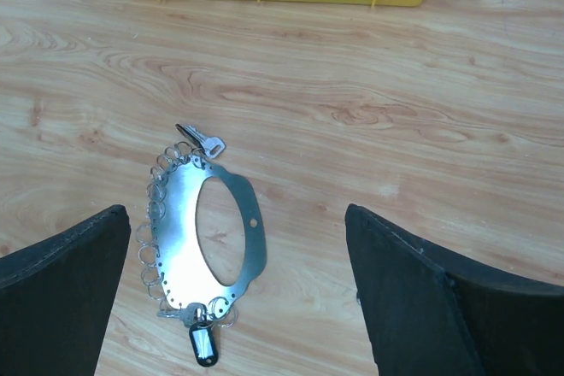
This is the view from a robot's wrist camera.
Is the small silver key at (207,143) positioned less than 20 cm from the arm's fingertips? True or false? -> false
